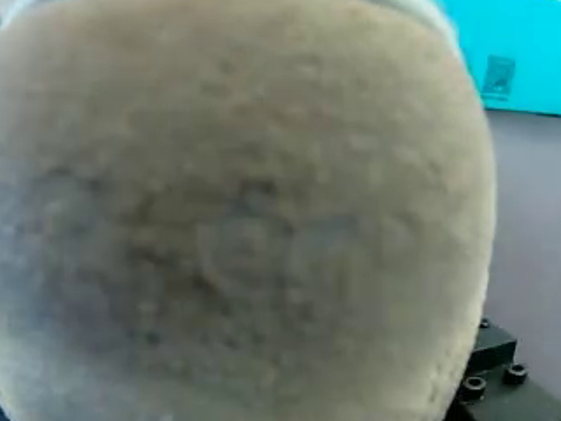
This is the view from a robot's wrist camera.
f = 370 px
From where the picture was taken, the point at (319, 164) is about 3.8 centimetres away.
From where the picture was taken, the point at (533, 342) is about 12.6 centimetres away.
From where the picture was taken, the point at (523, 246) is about 17.6 centimetres away.
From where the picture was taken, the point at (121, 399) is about 3.8 centimetres away.
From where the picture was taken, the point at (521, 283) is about 15.4 centimetres away.
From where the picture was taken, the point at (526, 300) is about 14.5 centimetres away.
